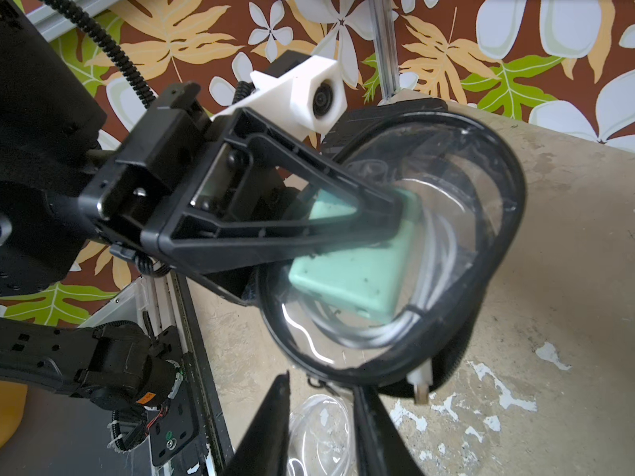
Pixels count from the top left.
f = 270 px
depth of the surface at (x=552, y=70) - 0.435 meters.
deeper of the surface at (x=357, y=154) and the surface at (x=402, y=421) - The surface at (x=402, y=421).
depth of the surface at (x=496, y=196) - 0.089 meters.
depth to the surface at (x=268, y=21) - 0.526 meters.
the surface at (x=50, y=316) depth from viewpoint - 0.580 meters.
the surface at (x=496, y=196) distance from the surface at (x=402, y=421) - 0.314 meters.
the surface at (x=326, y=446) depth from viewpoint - 0.327 meters.
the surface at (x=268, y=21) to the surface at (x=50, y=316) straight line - 0.738 meters.
